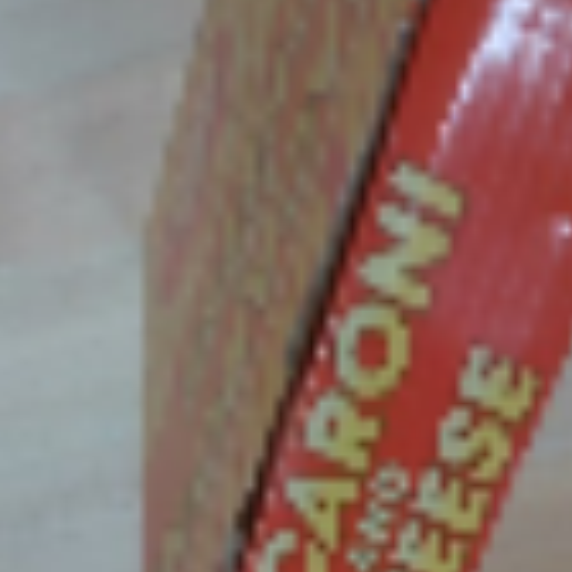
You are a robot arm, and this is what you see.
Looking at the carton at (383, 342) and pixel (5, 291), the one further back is pixel (5, 291).
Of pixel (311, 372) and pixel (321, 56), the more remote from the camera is pixel (321, 56).
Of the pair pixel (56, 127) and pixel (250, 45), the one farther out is pixel (56, 127).
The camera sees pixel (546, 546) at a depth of thirty-nine centimetres.
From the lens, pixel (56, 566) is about thirty-seven centimetres away.
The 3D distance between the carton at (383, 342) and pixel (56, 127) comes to eighteen centimetres.
